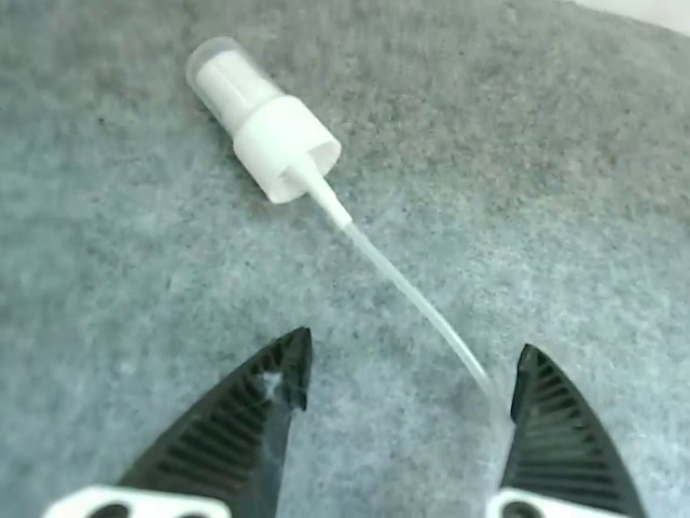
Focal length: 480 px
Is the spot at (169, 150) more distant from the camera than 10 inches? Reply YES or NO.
NO

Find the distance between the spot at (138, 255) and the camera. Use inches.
About 4.7 inches from the camera.

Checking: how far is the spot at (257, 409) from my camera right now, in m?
It's 0.095 metres away.

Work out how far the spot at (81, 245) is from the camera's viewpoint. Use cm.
It's 11.6 centimetres away.

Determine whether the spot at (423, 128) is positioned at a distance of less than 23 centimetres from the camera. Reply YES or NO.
YES

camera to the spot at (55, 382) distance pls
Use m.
Its depth is about 0.105 metres.

